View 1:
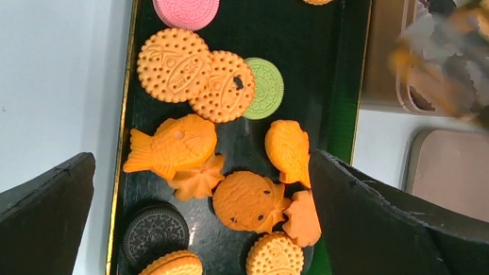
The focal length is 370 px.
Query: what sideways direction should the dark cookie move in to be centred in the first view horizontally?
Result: right
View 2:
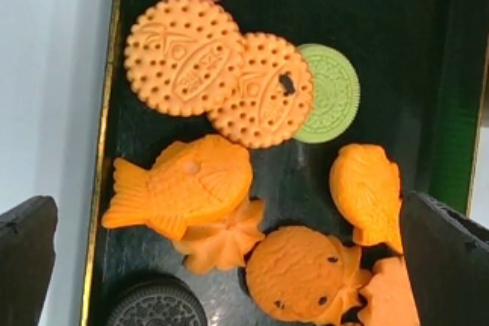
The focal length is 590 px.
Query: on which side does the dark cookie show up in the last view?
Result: left
